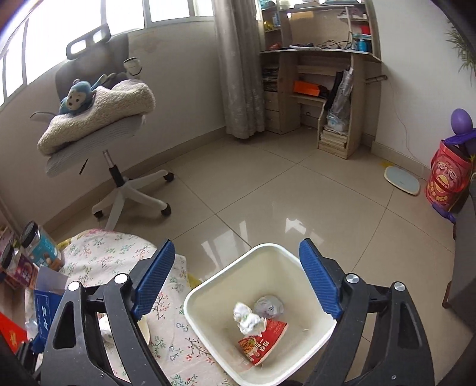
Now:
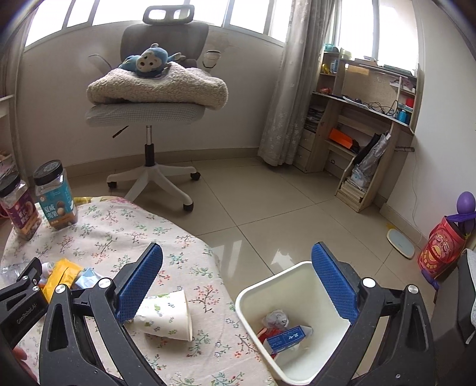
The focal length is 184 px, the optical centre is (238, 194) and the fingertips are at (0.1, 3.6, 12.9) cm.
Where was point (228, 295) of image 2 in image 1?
[178, 299]
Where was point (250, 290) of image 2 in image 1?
[197, 291]
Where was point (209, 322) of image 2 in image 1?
[163, 328]
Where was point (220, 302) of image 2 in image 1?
[169, 307]
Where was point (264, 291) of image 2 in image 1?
[218, 285]
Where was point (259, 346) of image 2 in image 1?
[209, 349]
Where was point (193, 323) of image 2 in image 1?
[150, 330]
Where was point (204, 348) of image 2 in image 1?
[161, 352]
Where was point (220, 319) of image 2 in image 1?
[170, 325]
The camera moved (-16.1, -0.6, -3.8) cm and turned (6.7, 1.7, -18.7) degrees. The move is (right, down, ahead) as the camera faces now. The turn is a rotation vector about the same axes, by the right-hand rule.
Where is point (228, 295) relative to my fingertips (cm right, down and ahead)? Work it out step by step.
Same point in image 1: (178, 299)
Lens distortion: too large to triangulate
Depth by eye ≈ 29.8 cm
Right of the camera ≈ -1.9 cm
Down from the camera ≈ 18.6 cm
Offset = (right, down, depth) − fingertips = (-1.9, 18.6, 29.8) − (0.1, 3.6, 12.9) = (-2.0, 15.0, 16.9) cm
Between the fingers? no
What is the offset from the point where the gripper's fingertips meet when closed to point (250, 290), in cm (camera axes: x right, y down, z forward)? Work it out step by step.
Same point in image 1: (197, 291)
Lens distortion: too large to triangulate
Depth by eye ≈ 30.3 cm
Right of the camera ≈ 2.1 cm
Down from the camera ≈ 17.7 cm
Offset = (right, down, depth) − fingertips = (2.1, 17.7, 30.3) − (0.1, 3.6, 12.9) = (2.0, 14.1, 17.4) cm
Between the fingers? no
